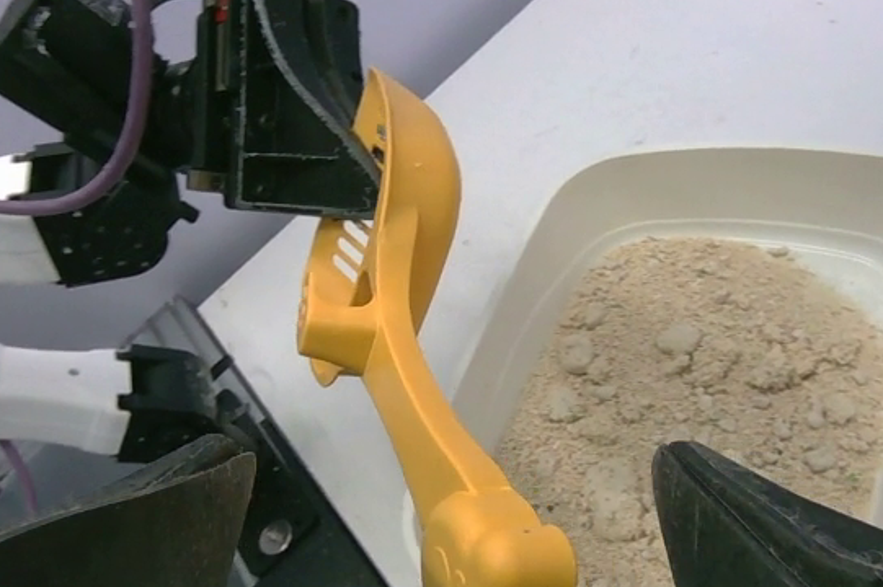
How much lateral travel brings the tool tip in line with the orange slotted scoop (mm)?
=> Right 9 millimetres.
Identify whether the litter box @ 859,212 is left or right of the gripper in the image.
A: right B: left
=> A
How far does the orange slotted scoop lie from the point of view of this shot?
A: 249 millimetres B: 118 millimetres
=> B
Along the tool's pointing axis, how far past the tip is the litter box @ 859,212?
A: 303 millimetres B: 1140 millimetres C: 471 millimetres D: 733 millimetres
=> A
